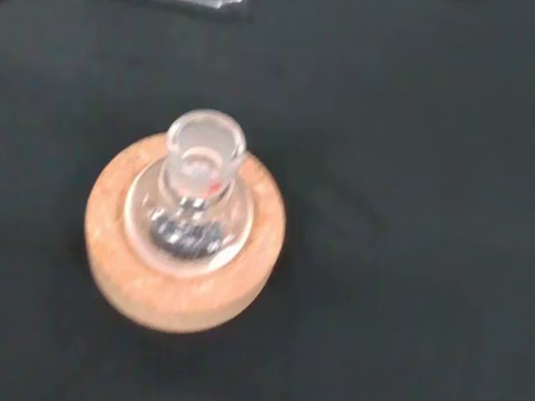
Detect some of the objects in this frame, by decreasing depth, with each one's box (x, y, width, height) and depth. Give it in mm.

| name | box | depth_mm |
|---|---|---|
| cork ring stand | [85, 134, 200, 199] | 318 |
| glass round-bottom flask | [124, 110, 130, 167] | 306 |

